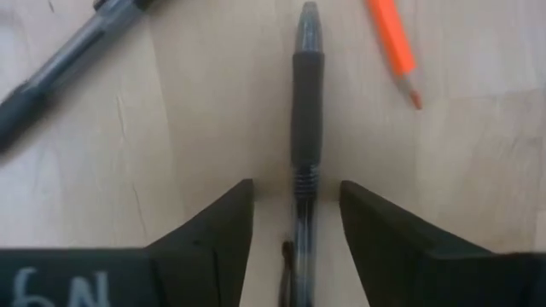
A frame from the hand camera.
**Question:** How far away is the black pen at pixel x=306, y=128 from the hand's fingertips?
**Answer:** 3 centimetres away.

